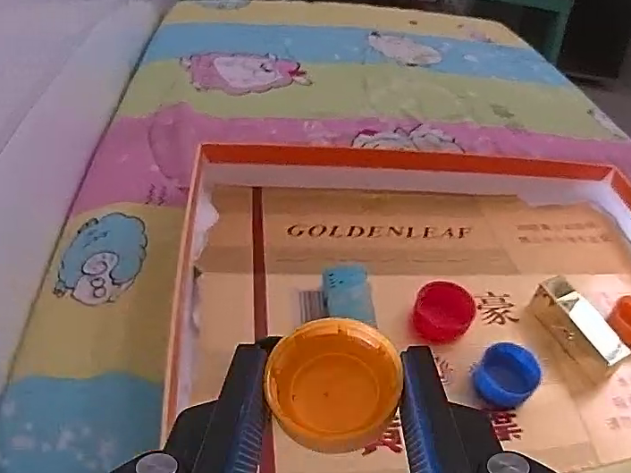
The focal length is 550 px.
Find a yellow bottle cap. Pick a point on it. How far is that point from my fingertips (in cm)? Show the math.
Where the fingertips would meet: at (336, 362), depth: about 13.1 cm
Yellow bottle cap: at (335, 374), depth: about 12.1 cm
Ahead = object depth - fingertip depth = 12.1 - 13.1 = -1.0 cm
Right of the fingertips: about 0.0 cm
Down from the fingertips: about 0.0 cm
Straight-line distance = sqrt(ahead^2 + right^2 + down^2) = sqrt((-1.0)^2 + 0.0^2 + 0.0^2) = 1.0 cm
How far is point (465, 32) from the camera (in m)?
0.716
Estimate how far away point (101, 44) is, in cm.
39.4
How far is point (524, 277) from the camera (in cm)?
30.7
